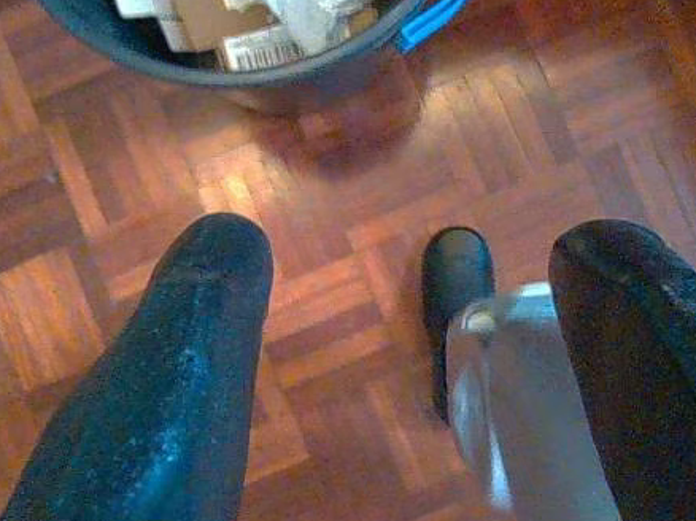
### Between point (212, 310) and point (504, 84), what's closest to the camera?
Point (212, 310).

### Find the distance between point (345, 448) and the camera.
25.4 inches.

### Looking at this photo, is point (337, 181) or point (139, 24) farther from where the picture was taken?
Point (337, 181).

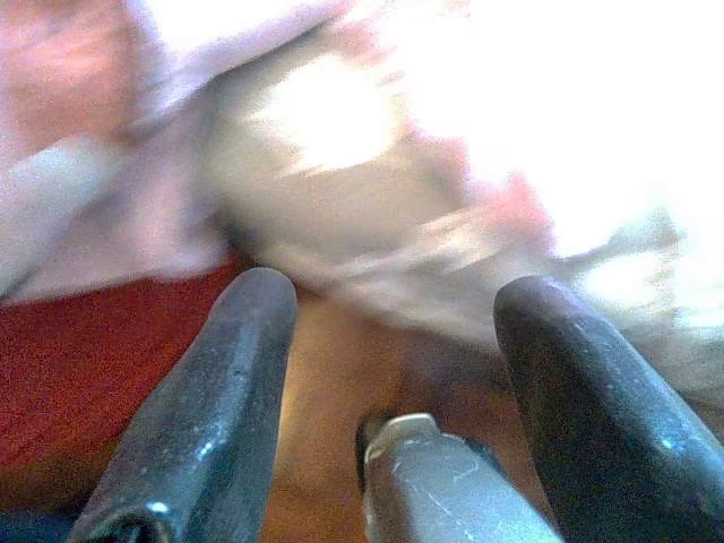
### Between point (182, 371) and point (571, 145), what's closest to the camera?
Point (182, 371).

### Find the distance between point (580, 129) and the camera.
8.1 inches.

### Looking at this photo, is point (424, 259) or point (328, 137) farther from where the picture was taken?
Point (424, 259).

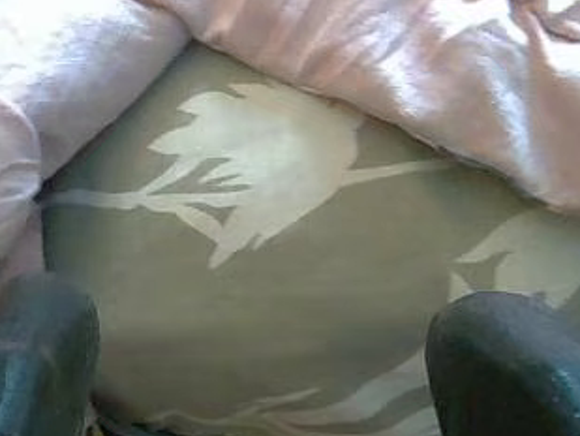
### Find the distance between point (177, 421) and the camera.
12.2 inches.

